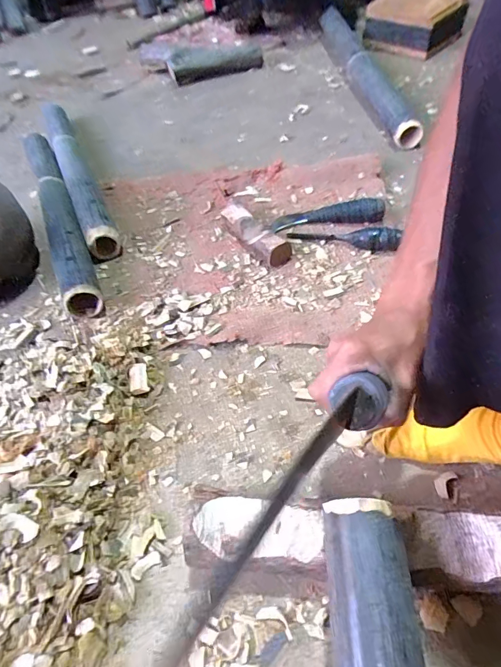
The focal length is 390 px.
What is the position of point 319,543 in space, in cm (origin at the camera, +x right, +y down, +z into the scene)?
(6.4, 19.6, 36.4)

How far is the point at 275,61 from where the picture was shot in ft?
3.725

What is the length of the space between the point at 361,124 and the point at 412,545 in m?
0.858

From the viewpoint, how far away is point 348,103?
3.082 feet

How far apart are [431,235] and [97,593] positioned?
1.511ft

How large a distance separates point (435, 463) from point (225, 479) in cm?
24.4

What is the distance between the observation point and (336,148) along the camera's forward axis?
2.835 ft

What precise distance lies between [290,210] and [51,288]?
0.458 meters

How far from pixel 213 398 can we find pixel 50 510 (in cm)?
22.3

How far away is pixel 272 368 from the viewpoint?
1.810 feet

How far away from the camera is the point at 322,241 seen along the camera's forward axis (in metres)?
0.684

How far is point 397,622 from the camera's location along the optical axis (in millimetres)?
290

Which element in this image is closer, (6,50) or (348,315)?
(348,315)

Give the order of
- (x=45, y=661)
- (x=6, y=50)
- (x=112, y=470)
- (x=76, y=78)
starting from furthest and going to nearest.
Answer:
(x=6, y=50) → (x=76, y=78) → (x=112, y=470) → (x=45, y=661)

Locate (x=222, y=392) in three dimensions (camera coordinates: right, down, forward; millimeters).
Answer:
(-38, 81, 538)

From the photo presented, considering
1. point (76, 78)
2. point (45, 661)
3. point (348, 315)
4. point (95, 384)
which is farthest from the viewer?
point (76, 78)

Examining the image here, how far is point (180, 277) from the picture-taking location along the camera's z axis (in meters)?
0.664

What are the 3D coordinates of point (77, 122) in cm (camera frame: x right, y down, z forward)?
(-47.9, -58.6, 108.8)

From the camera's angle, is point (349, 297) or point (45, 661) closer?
point (45, 661)

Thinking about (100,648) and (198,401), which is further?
(198,401)

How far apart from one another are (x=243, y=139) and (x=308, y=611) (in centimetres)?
91.5

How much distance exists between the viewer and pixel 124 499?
1.490 feet

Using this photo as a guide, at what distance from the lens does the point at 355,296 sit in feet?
2.006
